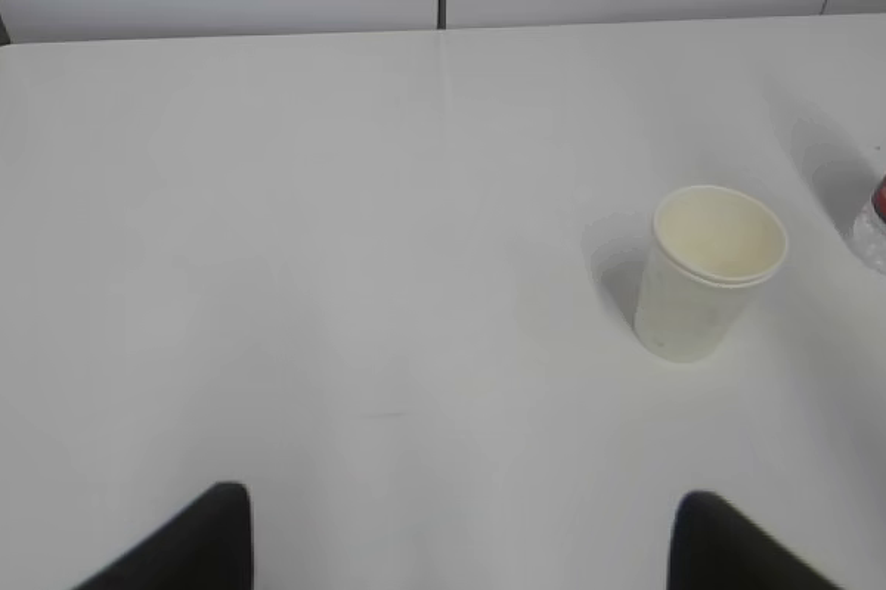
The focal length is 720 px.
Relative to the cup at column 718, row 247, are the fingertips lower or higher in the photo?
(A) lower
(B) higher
(A)
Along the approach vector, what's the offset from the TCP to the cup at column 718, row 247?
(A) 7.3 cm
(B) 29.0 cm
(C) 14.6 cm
(B)
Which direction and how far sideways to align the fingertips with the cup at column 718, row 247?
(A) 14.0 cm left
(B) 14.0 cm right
(B)
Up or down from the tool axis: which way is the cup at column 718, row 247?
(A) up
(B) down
(B)
